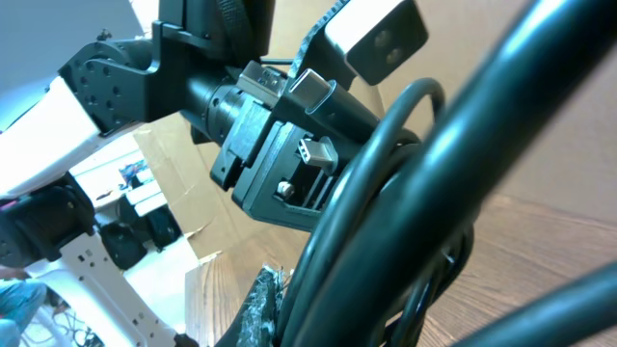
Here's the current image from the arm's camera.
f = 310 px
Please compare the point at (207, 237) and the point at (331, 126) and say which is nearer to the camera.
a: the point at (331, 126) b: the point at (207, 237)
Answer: a
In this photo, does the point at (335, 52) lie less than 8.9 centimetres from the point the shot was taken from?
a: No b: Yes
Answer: a
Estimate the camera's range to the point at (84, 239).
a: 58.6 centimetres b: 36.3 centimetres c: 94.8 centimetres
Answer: b
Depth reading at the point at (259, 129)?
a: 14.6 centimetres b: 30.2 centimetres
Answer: a
